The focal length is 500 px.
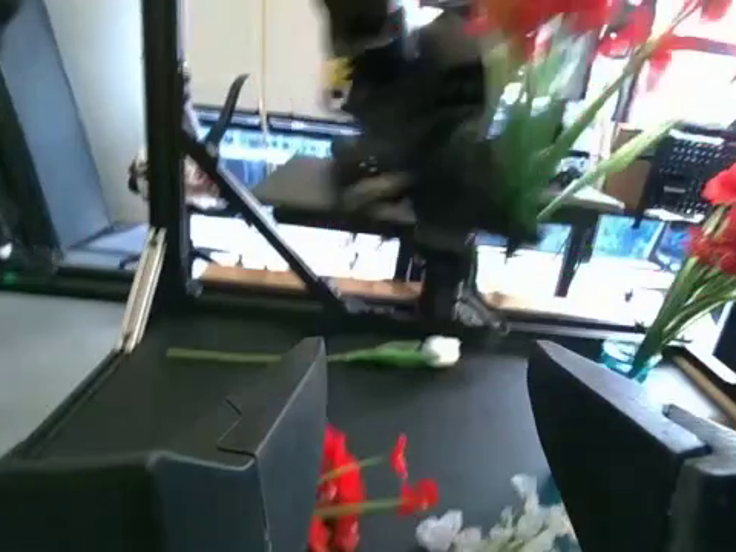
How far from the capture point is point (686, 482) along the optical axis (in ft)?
0.189

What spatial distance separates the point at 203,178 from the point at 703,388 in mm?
696

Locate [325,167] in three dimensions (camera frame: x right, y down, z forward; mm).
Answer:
(-115, -301, 1403)

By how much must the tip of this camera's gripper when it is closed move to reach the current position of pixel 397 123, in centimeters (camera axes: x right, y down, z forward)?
(0.2, -11.7, 21.3)

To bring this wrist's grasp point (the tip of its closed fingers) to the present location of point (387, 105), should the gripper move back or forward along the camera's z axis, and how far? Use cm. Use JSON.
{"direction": "forward", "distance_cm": 22.3}

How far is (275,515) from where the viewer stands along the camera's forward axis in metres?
0.067

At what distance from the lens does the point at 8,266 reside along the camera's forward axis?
682mm

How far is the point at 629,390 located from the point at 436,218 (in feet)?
0.821

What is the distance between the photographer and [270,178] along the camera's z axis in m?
1.238

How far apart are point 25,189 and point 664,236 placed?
12.164 feet

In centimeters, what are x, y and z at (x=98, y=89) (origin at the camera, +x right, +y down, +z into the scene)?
(-150.6, -104.6, 289.0)

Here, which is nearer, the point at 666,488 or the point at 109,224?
the point at 666,488

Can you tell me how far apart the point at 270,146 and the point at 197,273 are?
259.8 cm

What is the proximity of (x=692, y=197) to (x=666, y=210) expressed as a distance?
4.82 inches

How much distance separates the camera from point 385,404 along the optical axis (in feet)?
1.714

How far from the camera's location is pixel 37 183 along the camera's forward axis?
2.663m

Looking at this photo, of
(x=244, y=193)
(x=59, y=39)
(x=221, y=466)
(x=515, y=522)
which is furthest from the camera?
(x=59, y=39)

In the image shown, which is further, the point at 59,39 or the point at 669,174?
the point at 59,39

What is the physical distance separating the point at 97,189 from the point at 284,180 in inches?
94.64

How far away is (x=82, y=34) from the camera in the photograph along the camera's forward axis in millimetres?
2774

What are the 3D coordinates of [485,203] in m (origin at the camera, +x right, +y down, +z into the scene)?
(0.072, -0.044, 0.301)

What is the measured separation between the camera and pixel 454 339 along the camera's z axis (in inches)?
24.37

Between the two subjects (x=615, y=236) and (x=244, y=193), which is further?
(x=615, y=236)

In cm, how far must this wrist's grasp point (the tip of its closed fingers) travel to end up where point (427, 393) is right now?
45.6

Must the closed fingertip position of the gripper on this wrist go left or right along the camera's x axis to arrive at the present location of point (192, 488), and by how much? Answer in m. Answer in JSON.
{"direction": "left", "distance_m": 0.033}

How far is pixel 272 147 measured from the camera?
10.316ft

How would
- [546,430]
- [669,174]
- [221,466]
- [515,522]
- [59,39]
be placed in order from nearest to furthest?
[221,466] → [546,430] → [515,522] → [669,174] → [59,39]
